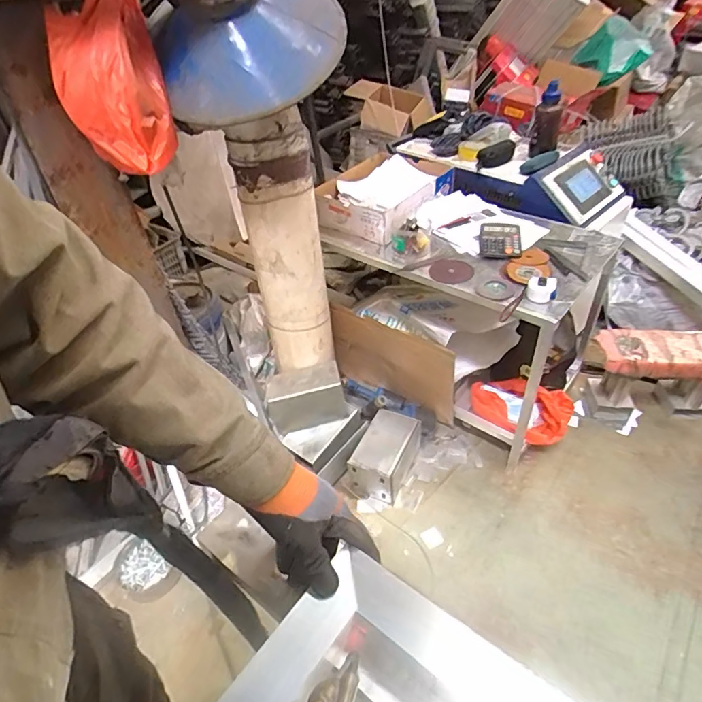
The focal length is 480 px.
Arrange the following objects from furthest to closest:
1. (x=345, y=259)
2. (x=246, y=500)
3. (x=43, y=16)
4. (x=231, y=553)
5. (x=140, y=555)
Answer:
(x=345, y=259) → (x=140, y=555) → (x=43, y=16) → (x=231, y=553) → (x=246, y=500)

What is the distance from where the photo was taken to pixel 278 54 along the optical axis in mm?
1011

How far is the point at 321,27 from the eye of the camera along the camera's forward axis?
3.263 feet

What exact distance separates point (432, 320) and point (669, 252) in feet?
3.09

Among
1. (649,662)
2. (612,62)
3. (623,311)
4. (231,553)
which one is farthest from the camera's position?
(612,62)

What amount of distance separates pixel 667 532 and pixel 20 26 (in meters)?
1.88

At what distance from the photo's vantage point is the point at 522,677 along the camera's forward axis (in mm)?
412

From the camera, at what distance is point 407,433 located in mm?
1461

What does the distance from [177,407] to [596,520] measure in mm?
1336

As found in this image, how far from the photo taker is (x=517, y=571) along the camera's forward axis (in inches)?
50.08

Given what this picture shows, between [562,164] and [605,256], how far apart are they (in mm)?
436

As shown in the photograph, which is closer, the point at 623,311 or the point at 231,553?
the point at 231,553

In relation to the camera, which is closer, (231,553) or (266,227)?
(231,553)

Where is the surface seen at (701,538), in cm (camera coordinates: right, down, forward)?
(94.8, 50.6, 129.7)

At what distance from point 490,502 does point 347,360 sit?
2.175ft

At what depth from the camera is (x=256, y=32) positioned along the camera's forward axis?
3.352 ft

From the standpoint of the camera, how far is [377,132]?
254.9 cm

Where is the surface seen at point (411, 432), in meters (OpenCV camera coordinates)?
(0.183, 0.249, 1.457)

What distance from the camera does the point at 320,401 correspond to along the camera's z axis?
1.49 meters

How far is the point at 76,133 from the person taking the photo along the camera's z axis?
104.9 centimetres

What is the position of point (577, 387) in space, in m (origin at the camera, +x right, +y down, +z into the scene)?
(0.790, 0.127, 1.677)

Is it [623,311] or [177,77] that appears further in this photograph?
[623,311]

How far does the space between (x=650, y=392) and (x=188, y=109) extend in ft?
5.33
